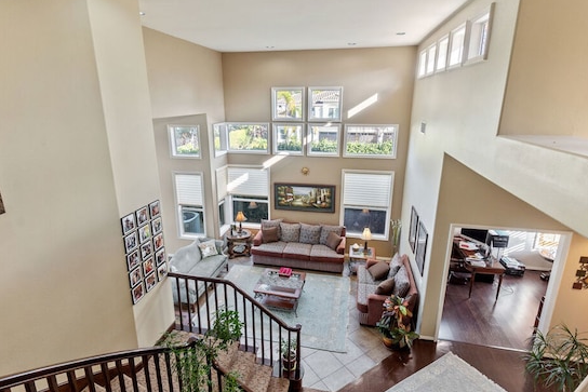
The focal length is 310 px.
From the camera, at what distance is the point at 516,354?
4974mm

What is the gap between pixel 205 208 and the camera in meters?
8.30

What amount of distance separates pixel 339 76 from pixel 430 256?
4912 mm

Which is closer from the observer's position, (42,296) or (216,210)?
(42,296)

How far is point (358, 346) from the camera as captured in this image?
5.37 m

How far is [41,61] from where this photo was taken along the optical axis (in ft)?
8.30

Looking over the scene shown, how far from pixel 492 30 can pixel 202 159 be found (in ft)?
21.1

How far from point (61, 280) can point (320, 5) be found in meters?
4.17

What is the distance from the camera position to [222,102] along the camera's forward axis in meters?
8.33

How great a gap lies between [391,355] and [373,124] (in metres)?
5.19

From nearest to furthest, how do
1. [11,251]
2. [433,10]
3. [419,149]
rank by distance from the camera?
[11,251] → [433,10] → [419,149]

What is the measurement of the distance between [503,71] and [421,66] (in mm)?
4124

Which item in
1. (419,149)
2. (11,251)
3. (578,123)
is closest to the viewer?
(11,251)

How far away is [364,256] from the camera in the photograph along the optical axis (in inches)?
314

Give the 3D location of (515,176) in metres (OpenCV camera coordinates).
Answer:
(1.89, -0.17, 2.69)

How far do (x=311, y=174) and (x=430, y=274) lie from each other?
14.2ft

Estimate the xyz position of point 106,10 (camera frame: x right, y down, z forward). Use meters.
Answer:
(-1.87, -1.86, 3.10)

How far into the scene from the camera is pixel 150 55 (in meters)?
5.25

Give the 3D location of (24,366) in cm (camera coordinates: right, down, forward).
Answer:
(-211, 133, 248)

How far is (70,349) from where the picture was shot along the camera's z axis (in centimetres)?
290

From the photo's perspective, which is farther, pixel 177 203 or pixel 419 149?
pixel 177 203

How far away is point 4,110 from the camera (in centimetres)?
228

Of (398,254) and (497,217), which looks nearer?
(497,217)
